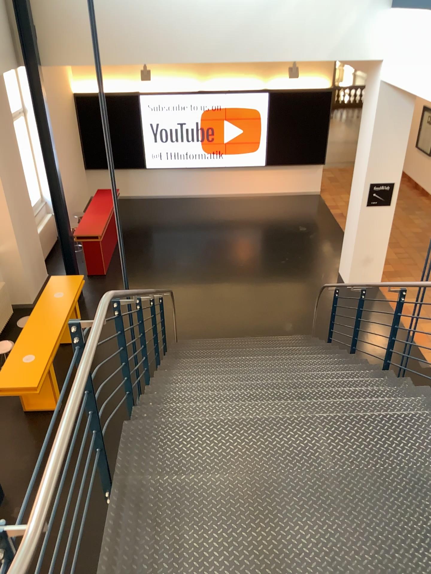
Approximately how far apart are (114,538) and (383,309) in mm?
3550

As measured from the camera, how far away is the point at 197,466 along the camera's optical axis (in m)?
2.52

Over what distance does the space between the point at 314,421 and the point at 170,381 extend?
131 centimetres

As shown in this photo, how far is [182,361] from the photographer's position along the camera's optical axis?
4.55m

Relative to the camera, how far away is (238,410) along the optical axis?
3014mm

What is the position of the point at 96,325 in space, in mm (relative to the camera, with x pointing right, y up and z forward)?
(-470, -177, 1893)

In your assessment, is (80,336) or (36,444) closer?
(36,444)

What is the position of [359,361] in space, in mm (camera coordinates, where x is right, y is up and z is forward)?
(1461, -811, 4801)

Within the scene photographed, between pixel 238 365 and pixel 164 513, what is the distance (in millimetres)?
2183

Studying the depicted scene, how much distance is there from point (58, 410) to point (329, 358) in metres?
3.69

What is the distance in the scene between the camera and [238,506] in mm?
2316

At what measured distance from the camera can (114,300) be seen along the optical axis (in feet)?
9.41

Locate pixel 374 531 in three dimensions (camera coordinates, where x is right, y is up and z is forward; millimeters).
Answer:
(745, -1166, 2209)

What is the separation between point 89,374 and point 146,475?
0.62 m

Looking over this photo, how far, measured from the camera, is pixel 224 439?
269 centimetres

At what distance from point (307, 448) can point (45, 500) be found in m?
1.68

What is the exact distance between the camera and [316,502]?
7.68 feet

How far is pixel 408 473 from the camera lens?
2.48 metres

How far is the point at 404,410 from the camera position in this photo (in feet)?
9.48
